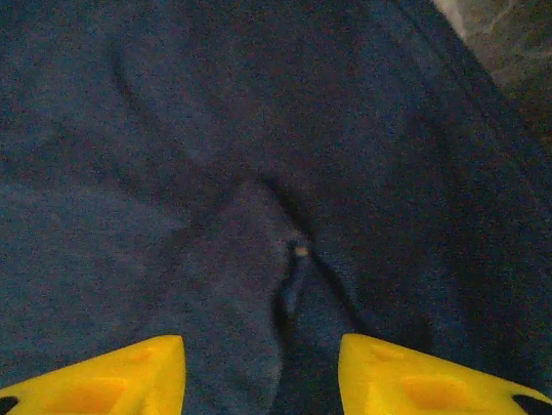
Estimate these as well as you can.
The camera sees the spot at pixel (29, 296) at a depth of 122mm.
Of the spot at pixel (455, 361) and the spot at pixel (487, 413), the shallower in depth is the spot at pixel (487, 413).
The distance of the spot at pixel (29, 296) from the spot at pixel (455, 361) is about 123mm.
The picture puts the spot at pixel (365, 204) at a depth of 95mm.
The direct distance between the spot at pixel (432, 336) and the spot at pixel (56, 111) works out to 114mm.
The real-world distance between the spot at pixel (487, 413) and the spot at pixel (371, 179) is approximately 50mm.
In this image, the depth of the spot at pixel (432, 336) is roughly 98mm.
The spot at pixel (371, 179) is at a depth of 93mm.
